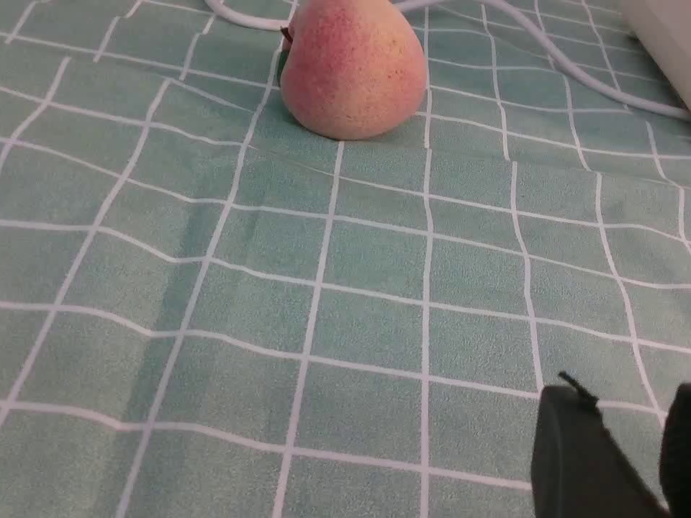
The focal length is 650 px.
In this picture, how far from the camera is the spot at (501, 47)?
0.456 m.

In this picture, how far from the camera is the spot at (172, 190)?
0.299 m.

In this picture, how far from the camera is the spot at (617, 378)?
0.264 m.

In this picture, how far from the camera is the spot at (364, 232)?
0.301 m.

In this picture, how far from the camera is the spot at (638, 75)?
0.467 m.

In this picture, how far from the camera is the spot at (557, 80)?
0.436 m.

